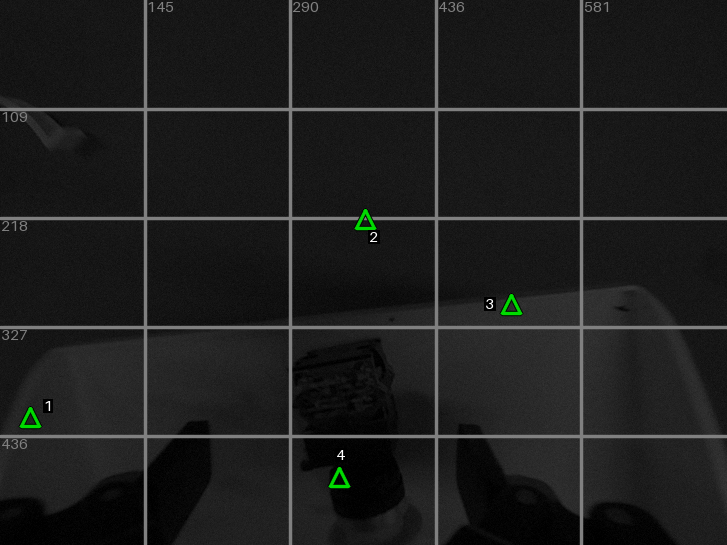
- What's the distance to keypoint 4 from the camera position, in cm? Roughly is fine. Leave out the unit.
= 18
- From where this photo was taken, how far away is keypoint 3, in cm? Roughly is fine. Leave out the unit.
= 18
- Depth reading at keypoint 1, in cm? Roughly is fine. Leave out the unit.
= 18
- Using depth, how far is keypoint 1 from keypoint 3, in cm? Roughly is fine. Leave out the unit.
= 21
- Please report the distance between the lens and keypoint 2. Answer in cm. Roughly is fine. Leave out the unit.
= 38
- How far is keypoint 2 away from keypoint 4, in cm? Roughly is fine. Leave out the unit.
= 24
